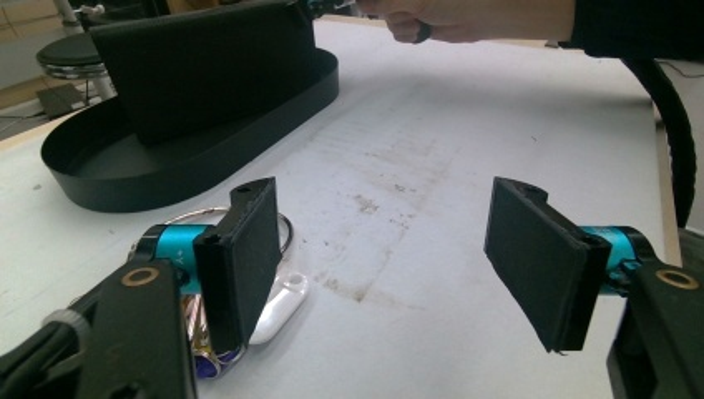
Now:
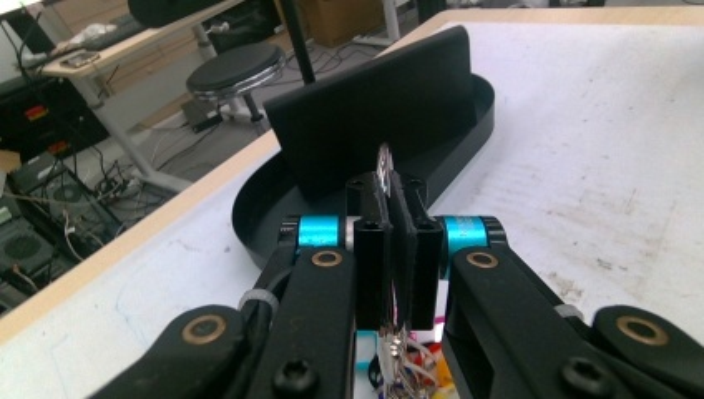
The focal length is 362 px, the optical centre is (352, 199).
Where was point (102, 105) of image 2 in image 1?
out of view
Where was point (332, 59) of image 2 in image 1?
hidden
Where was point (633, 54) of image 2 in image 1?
[456, 54]
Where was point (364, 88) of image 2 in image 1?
[206, 33]
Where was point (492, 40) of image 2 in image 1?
[353, 36]
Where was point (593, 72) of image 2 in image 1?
[425, 63]
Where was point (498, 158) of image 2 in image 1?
[335, 117]
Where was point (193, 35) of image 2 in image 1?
[55, 9]
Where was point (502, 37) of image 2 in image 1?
[362, 34]
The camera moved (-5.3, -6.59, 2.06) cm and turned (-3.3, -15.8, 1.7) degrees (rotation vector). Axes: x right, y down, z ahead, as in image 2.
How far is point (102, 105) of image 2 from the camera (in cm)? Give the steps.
Same point in image 1: out of view, so can't triangulate
Estimated depth ≈ 145.5 cm
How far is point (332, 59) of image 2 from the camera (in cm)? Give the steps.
Same point in image 1: hidden, so can't triangulate
Estimated depth ≈ 251.1 cm
